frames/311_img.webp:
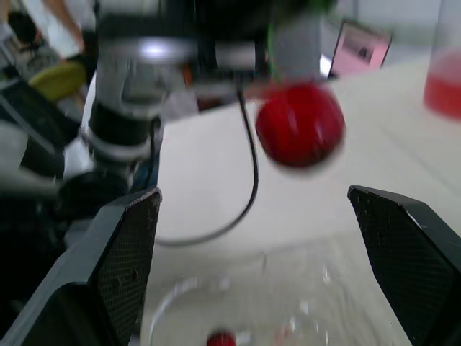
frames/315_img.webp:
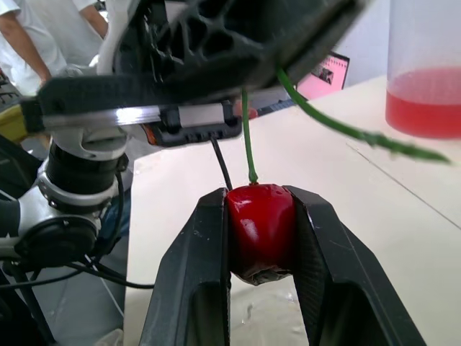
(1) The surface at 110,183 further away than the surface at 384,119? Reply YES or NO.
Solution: NO
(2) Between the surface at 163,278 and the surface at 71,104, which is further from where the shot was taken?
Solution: the surface at 71,104
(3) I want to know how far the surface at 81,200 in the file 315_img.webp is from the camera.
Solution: 0.253 metres
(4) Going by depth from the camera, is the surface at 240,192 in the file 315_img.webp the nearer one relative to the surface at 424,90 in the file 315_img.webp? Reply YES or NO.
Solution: YES
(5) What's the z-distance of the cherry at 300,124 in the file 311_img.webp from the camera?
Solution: 0.086 metres
